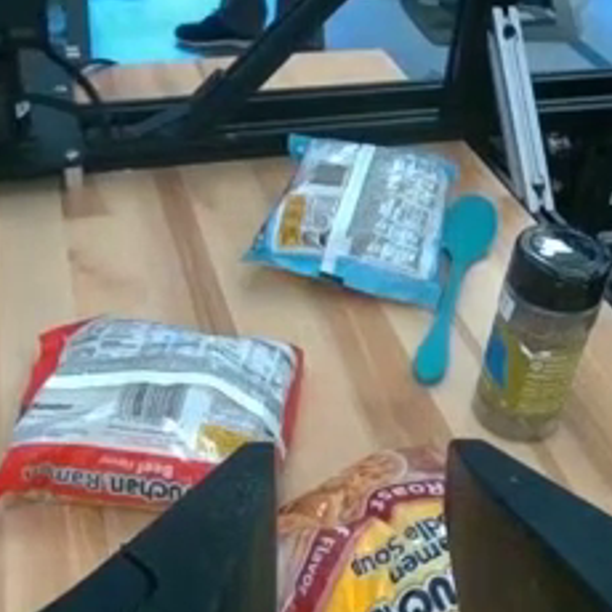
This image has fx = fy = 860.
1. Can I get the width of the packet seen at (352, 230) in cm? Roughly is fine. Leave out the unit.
10
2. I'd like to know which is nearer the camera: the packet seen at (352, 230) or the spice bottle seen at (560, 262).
spice bottle
